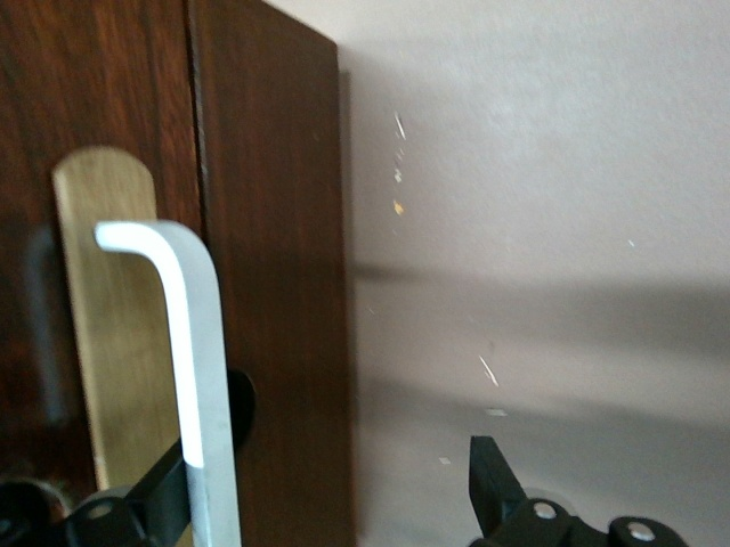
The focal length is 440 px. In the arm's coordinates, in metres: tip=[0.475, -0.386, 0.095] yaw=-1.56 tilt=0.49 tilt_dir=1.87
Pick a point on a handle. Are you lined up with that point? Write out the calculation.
Handle: pixel (171, 245)
Where the gripper would land: (430, 351)
Gap right in the image ≈ -0.019 m
Gap up in the image ≈ 0.080 m
Image right, in the arm's axes = (cos(yaw), sin(yaw)) = (cos(-1.56), sin(-1.56)) = (0.011, -1.000)
Image up, in the arm's axes = (-sin(yaw), cos(yaw)) = (1.000, 0.011)
Move = gap right × image right + gap up × image up = -0.019 × (0.011, -1.000) + 0.080 × (1.000, 0.011) = (0.080, 0.020) m
Target = tip + move = (0.475, -0.386) + (0.080, 0.020) = (0.555, -0.366) m
Distance to move = √(0.080² + 0.020²) = 0.082 m
Lined up (within 0.02 m)? 0.082 ≥ 0.02, so no
